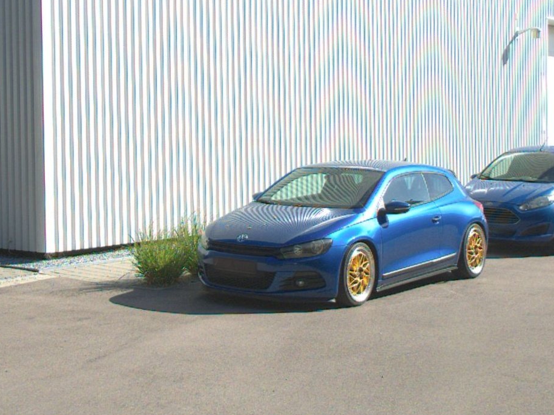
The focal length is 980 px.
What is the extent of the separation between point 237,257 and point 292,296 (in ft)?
2.17

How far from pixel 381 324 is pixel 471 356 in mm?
1344

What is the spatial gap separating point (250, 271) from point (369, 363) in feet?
7.95

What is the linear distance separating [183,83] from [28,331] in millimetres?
7031

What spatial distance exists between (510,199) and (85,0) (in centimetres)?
657

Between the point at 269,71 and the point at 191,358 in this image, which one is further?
the point at 269,71

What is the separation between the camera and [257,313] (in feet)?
30.6

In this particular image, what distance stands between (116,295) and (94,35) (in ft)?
14.3

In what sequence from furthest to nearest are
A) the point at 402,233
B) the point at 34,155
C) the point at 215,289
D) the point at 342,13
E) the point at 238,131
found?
the point at 342,13, the point at 238,131, the point at 34,155, the point at 402,233, the point at 215,289

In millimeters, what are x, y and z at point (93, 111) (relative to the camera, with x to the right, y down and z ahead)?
(-2540, -1270, 13367)

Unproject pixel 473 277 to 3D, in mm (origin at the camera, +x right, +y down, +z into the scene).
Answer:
(2337, 791, 11982)

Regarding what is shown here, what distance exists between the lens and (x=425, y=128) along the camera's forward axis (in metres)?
20.6

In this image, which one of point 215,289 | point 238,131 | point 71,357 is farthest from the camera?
point 238,131

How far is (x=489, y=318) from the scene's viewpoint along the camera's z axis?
9.39 m

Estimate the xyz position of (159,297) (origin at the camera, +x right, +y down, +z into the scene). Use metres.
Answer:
(-1.23, 0.90, 10.21)

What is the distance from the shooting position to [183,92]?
1475cm

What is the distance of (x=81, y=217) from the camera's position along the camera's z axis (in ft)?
43.4

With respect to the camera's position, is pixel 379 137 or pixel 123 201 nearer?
pixel 123 201

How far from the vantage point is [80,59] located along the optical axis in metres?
13.2

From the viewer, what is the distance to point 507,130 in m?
23.5

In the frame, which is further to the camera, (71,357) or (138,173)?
(138,173)

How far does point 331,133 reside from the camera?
58.6 feet

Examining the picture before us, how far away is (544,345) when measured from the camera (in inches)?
326
